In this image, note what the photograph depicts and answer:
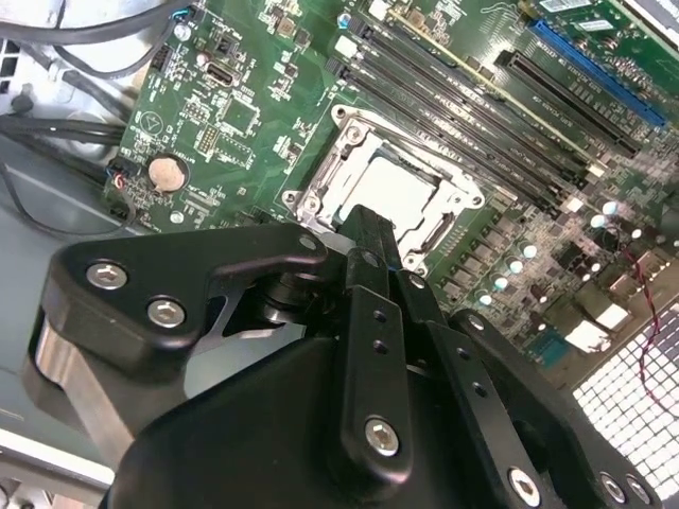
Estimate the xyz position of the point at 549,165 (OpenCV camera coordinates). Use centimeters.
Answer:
(11.9, -4.9, 23.5)

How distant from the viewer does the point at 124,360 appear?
0.221 ft

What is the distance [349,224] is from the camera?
0.158 meters

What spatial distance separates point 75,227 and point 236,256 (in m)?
0.181

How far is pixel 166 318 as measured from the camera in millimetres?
69

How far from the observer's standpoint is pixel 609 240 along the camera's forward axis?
9.66 inches

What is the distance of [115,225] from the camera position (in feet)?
0.814

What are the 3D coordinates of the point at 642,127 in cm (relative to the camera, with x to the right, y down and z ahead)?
(16.9, -6.9, 23.0)

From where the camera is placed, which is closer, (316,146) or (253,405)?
(253,405)

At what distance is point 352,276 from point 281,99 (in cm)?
14.9

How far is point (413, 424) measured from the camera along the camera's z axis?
77 mm

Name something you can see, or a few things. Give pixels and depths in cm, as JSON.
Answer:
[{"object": "cpu", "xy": [398, 191], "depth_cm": 23.9}]

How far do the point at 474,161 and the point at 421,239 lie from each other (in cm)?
5.4

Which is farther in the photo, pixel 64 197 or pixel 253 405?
pixel 64 197

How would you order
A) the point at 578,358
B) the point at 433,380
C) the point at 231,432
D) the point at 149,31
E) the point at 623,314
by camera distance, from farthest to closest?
1. the point at 578,358
2. the point at 623,314
3. the point at 149,31
4. the point at 433,380
5. the point at 231,432

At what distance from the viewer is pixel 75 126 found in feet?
0.784

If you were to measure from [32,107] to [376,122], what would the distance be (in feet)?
0.655

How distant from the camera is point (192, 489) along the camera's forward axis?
5.2 centimetres
